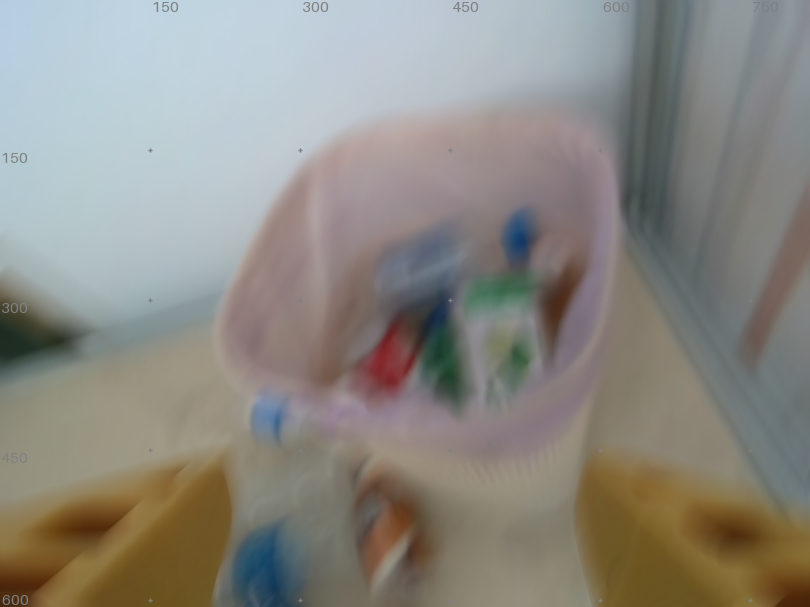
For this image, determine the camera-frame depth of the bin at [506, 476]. Roughly 330 mm from the viewpoint.
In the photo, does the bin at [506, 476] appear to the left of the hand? nope
